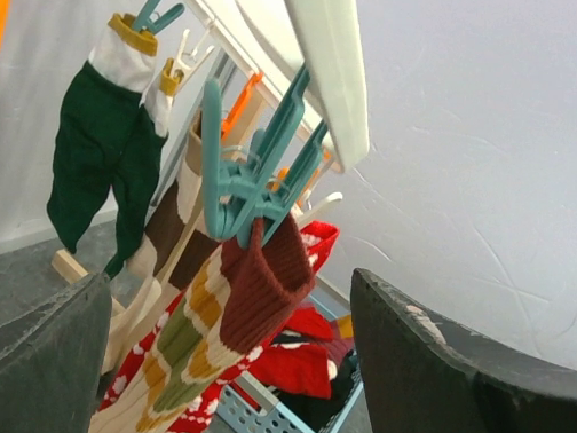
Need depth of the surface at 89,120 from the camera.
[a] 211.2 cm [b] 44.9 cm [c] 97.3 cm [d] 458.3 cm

[b]

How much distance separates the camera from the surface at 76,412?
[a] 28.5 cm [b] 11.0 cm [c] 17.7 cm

[b]

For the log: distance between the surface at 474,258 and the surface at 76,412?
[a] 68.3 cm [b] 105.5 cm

[a]

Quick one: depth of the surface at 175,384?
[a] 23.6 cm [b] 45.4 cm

[a]

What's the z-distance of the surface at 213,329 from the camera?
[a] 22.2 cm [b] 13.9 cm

[a]

